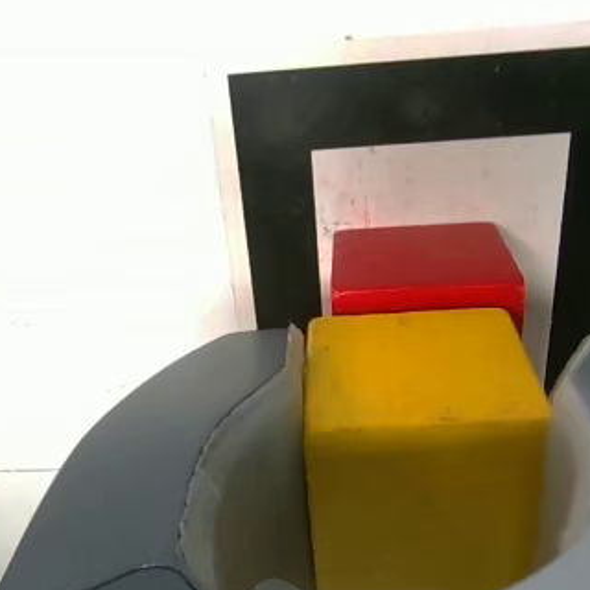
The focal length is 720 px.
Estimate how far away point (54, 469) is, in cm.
22.9
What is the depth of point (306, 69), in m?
0.165
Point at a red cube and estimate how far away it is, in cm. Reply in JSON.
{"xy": [424, 270], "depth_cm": 15.5}
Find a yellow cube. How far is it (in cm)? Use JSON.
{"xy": [421, 448], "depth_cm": 11.4}
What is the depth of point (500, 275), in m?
0.149
